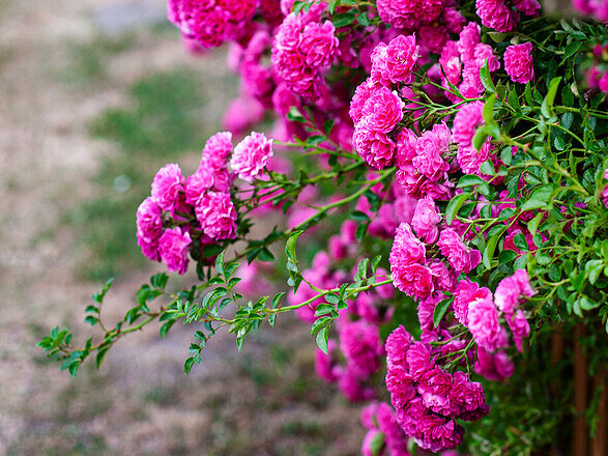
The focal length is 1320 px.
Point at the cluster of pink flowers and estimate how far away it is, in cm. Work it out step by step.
Position in the image: (199, 200)
Edge pixels: (146, 257), (261, 133)
Apparent size = sqrt((261 - 146)^2 + (257 - 133)^2) = 169 px
Actual size: about 17.0 cm
Distance from the camera = focal length * actual size / apparent size = 1320 * 17.0 / 169 = 132.8 cm
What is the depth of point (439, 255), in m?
1.209
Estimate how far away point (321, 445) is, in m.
1.973
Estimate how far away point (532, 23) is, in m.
1.277
